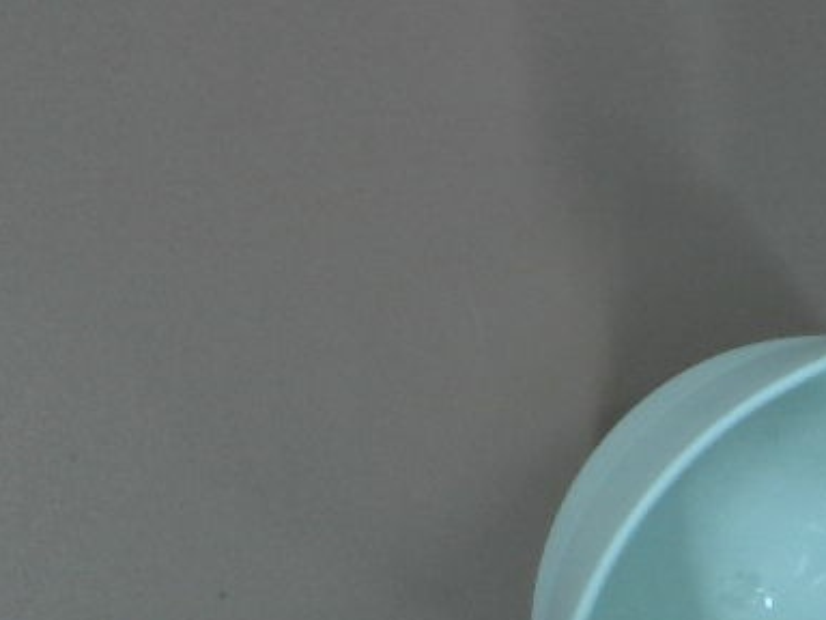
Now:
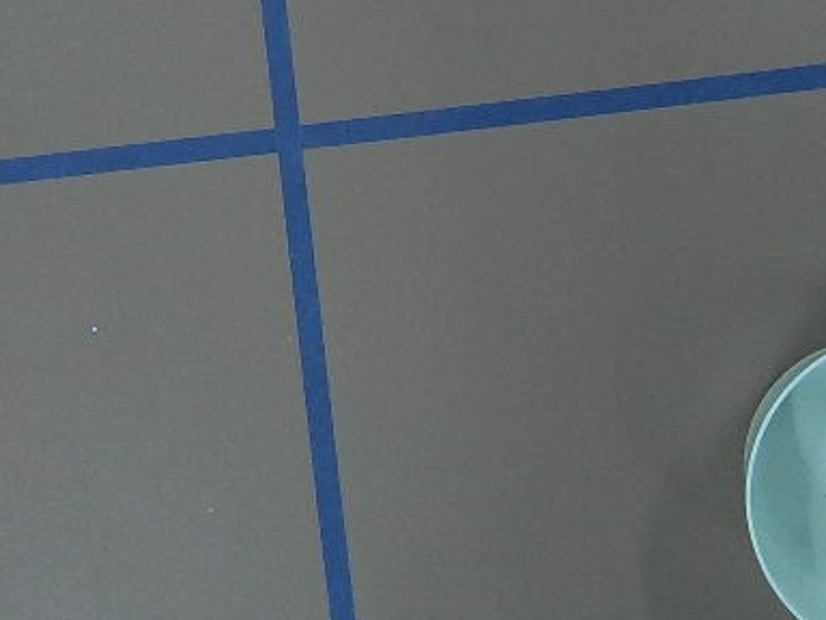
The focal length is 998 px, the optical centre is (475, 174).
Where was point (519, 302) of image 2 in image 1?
out of view
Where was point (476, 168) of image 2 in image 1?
out of view
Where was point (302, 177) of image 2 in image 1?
out of view
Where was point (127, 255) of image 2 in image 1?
out of view
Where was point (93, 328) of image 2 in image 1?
out of view
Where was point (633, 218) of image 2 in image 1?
[226, 72]
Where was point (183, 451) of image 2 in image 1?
out of view
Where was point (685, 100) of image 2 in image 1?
out of view
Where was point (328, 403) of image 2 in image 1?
out of view
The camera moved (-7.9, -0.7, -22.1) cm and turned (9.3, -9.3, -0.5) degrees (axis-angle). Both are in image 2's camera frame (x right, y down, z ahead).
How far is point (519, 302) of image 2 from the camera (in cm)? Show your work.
Match in image 1: out of view, so can't triangulate
Depth ~ 40.5 cm
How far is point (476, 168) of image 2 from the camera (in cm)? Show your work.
Match in image 1: out of view, so can't triangulate
Depth ~ 40.6 cm
